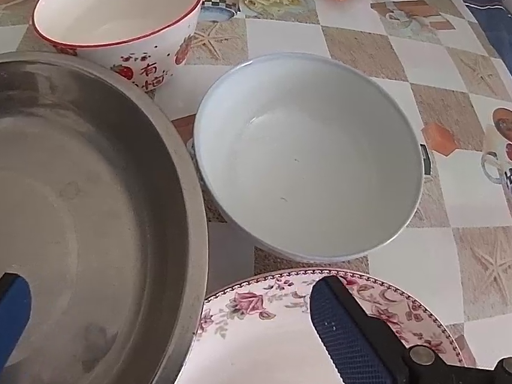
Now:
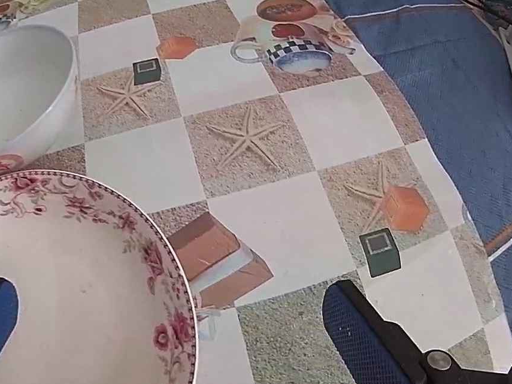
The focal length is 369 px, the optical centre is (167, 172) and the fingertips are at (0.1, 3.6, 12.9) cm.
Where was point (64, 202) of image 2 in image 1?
[370, 309]
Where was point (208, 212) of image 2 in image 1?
[462, 335]
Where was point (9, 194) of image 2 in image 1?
[309, 288]
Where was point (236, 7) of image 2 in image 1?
[478, 108]
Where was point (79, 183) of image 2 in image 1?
[402, 299]
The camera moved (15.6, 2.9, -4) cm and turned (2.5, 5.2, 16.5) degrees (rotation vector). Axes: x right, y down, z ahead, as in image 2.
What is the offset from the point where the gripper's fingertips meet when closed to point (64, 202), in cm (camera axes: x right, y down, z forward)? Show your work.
In image 1: (370, 309)
Lens distortion: too large to triangulate
Depth by eye ≈ 19.5 cm
Right of the camera ≈ -5.6 cm
Down from the camera ≈ 1.6 cm
From the fingertips = (right, down, depth) − fingertips = (-5.6, 1.6, 19.5) − (0.1, 3.6, 12.9) = (-5.7, -2.0, 6.6) cm
Would closing now pinch that exact spot? no
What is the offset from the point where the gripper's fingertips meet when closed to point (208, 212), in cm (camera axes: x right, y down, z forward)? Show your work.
In image 1: (462, 335)
Lens distortion: too large to triangulate
Depth by eye ≈ 19.8 cm
Right of the camera = (x − centre x) × depth / focal length = (208 − 167) × 19.8 / 369 = 2.2 cm
Down from the camera = (y − centre y) × depth / focal length = (212 − 172) × 19.8 / 369 = 2.1 cm
From the fingertips = (right, down, depth) − fingertips = (2.2, 2.1, 19.8) − (0.1, 3.6, 12.9) = (2.1, -1.5, 6.9) cm
Would closing now pinch that exact spot? no
